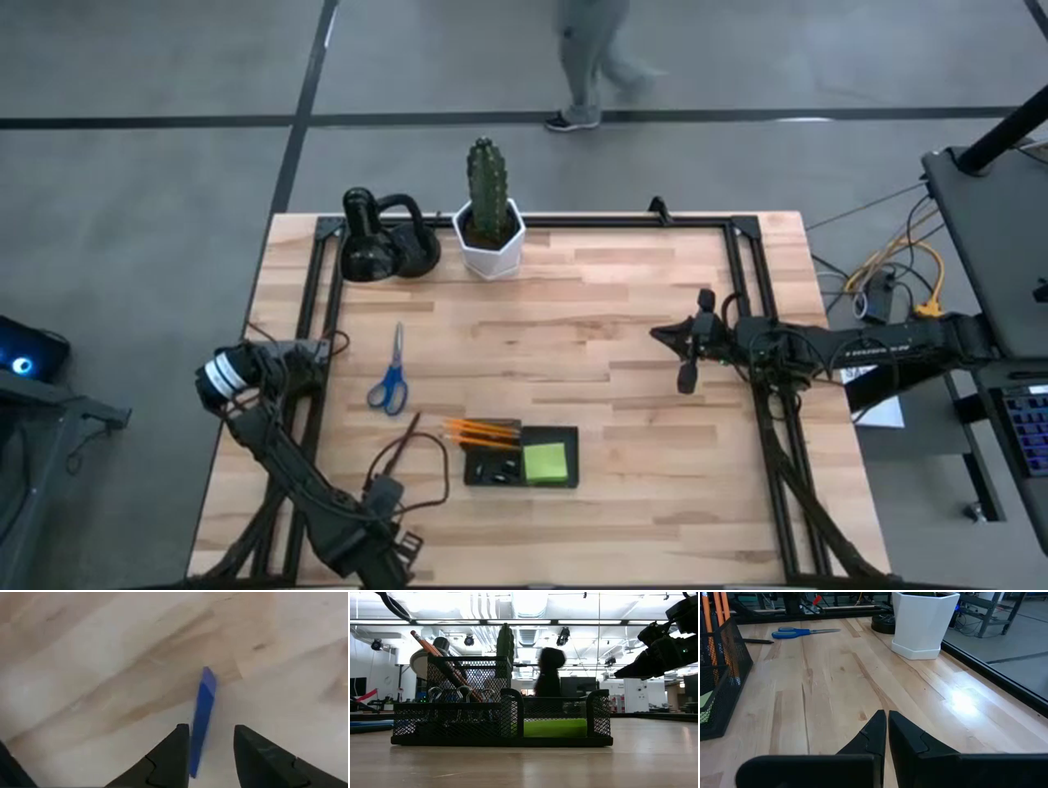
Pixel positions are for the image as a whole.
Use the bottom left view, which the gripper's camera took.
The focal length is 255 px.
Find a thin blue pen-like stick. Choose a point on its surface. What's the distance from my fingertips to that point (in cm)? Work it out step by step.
Where the fingertips would meet: pixel (212, 735), depth ~ 11.0 cm
Thin blue pen-like stick: pixel (202, 717), depth ~ 11.3 cm
Forward = object depth - fingertip depth = 11.3 - 11.0 = 0.3 cm
Right of the fingertips ~ -0.4 cm
Down from the fingertips ~ -0.7 cm
Distance = sqrt(forward**2 + right**2 + down**2) = sqrt(0.3**2 + (-0.4)**2 + (-0.7)**2) = 0.9 cm
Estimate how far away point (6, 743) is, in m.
0.157
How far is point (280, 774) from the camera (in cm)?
6.4
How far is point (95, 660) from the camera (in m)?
0.128
